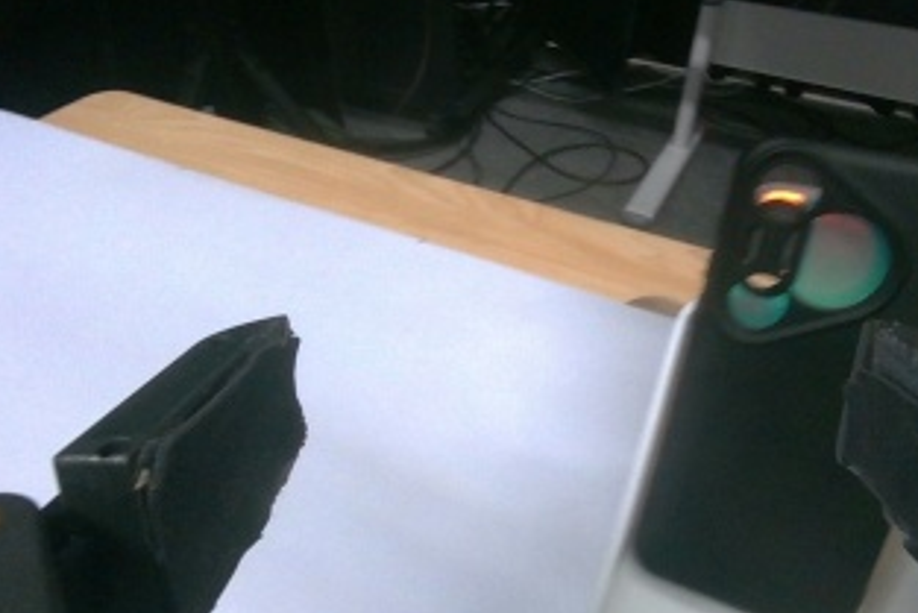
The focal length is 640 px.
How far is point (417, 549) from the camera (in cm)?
25.6
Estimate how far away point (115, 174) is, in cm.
44.7
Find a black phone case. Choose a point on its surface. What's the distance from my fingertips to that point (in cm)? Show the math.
Where the fingertips would meet: pixel (553, 363), depth ~ 11.2 cm
Black phone case: pixel (761, 523), depth ~ 22.1 cm
Ahead = object depth - fingertip depth = 22.1 - 11.2 = 10.9 cm
Right of the fingertips ~ 8.1 cm
Down from the fingertips ~ 6.4 cm
Total distance = sqrt(ahead**2 + right**2 + down**2) = sqrt(10.9**2 + 8.1**2 + 6.4**2) = 15.0 cm
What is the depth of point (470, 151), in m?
1.695
